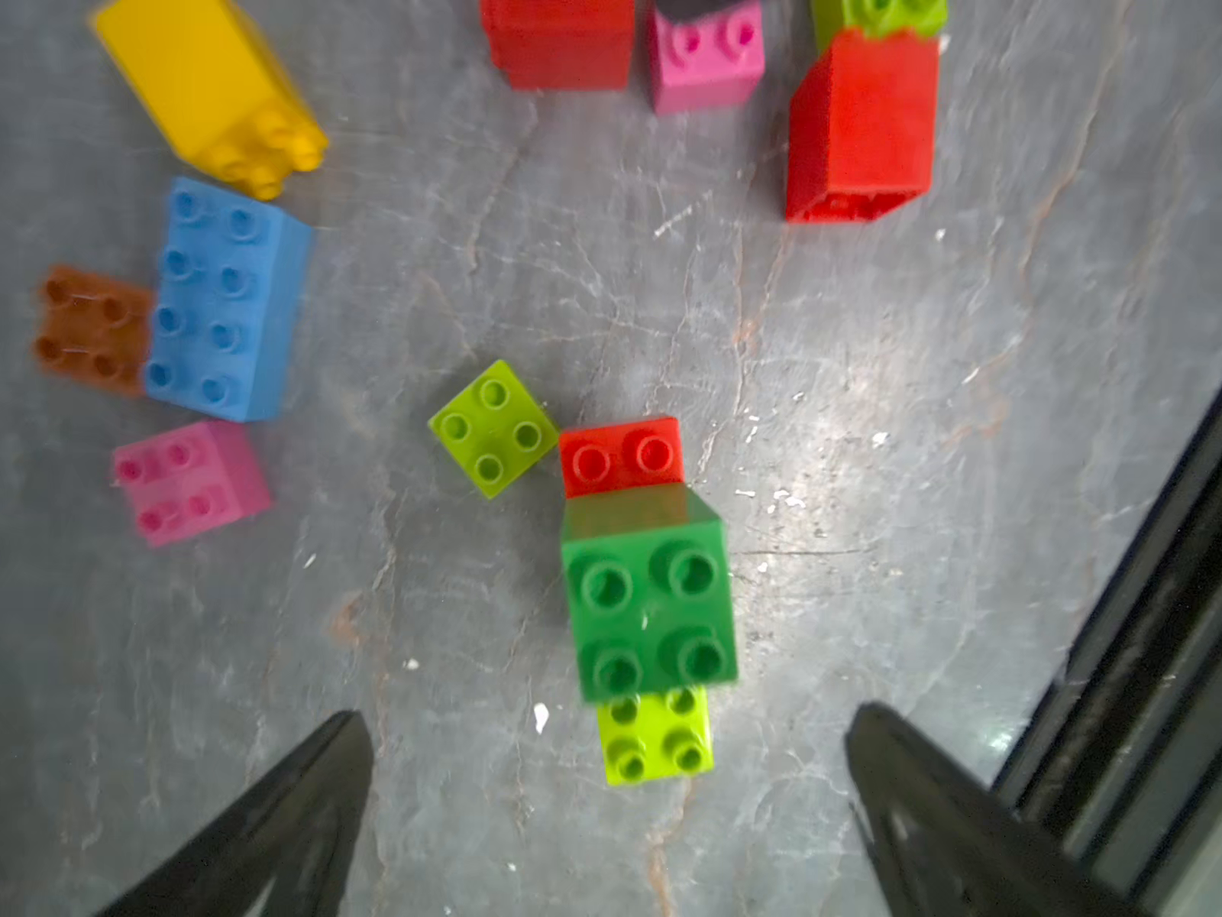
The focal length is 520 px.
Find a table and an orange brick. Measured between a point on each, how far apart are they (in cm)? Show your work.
Table: at (908, 477), depth ≈ 19.8 cm
Orange brick: at (92, 328), depth ≈ 15.9 cm
Difference in the image plane ≈ 27.8 cm
Depth difference = 19.8 - 15.9 = 3.9 cm
Total distance = √(difference in the image plane² + depth difference²) = √(27.8² + 3.9²) = 28.1 cm
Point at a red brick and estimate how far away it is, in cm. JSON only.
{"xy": [560, 39], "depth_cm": 14.7}
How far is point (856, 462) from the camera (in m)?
0.196
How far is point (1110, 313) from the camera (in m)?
0.192
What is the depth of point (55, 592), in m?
0.190
